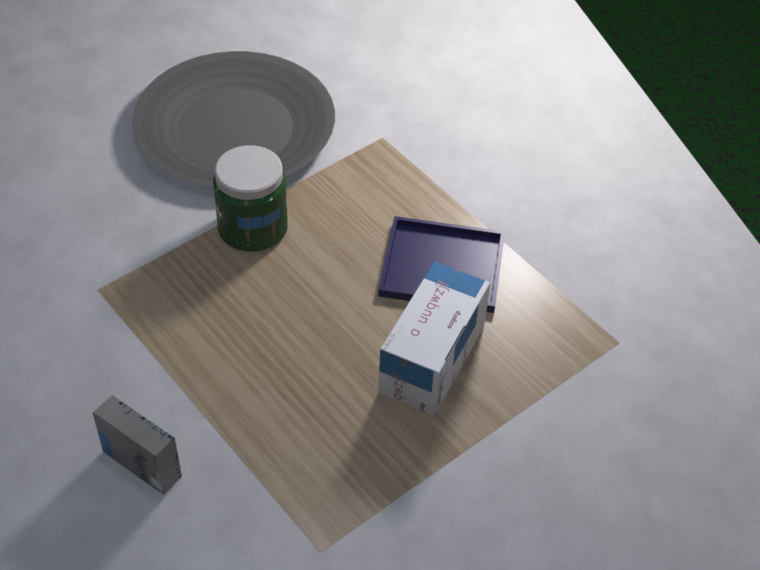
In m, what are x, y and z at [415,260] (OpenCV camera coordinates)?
(0.041, -0.029, 1.408)

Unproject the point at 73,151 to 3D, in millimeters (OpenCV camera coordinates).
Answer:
(-381, -167, 1514)

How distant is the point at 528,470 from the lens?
123.2 cm

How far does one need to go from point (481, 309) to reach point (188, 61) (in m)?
0.57

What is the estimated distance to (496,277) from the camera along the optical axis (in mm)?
1382

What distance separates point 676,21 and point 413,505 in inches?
74.25

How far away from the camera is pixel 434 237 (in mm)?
1432

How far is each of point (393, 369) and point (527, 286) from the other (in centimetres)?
22.9

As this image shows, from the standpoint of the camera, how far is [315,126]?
1.53 meters

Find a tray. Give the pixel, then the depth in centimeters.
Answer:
[441,247], 142.2 centimeters

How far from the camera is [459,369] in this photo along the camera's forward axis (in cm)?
130.8

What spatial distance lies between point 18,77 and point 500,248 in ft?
2.24

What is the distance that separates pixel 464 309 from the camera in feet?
4.16

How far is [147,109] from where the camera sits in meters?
1.54

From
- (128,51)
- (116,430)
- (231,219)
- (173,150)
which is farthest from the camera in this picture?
(128,51)

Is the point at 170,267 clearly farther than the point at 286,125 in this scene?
No

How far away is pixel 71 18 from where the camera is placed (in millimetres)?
1683

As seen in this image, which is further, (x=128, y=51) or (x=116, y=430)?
(x=128, y=51)

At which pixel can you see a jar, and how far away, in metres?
(250, 198), 1.343 metres
